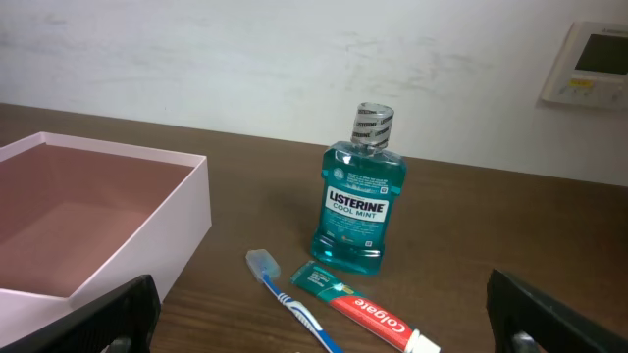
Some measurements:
Would a small leftward step of the gripper, as seen by the wrist camera, shrink its side-to-side gap to the toothpaste tube? Answer in JSON. Answer: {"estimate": "no"}
If paint floods the photo upward from the bottom, does the teal mouthwash bottle located at (363, 168) stay clear of it longer than the toothpaste tube? Answer in JSON. Answer: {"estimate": "yes"}
